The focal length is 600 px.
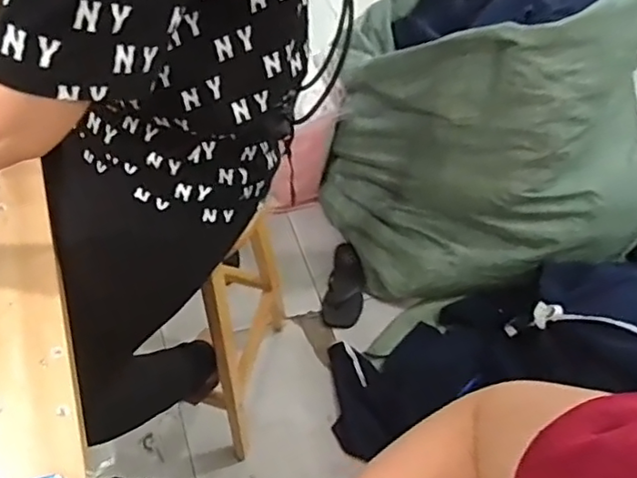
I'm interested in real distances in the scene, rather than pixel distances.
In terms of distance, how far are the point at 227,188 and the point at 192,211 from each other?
0.147 feet

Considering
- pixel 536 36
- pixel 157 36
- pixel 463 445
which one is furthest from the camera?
pixel 536 36

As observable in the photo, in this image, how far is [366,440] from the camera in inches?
50.94

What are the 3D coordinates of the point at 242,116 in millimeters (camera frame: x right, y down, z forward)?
(-76, -114, 568)

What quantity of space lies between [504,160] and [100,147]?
0.87 metres

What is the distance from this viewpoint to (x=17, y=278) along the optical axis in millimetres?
571

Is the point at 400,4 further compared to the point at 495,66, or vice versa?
the point at 400,4

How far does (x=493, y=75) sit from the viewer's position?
3.726ft

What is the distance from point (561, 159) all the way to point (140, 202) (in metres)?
0.98

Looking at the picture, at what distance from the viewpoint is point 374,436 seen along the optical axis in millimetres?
1296

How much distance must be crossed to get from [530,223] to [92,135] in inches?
39.91

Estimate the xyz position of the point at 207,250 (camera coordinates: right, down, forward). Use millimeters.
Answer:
(-130, 14, 670)

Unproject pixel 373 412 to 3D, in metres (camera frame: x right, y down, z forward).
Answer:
(0.111, 0.382, 1.317)

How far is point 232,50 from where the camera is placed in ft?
1.78

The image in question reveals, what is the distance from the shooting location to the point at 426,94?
1.24 meters

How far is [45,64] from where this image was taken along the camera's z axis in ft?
1.25

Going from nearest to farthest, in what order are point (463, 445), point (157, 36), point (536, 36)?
1. point (463, 445)
2. point (157, 36)
3. point (536, 36)

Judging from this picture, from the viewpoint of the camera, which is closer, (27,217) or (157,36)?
(157,36)

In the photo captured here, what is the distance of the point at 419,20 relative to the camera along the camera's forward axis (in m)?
1.40

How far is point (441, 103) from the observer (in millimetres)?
1234

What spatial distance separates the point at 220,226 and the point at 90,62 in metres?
0.28

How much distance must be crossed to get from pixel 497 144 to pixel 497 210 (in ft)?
0.56

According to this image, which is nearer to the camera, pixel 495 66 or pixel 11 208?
pixel 11 208
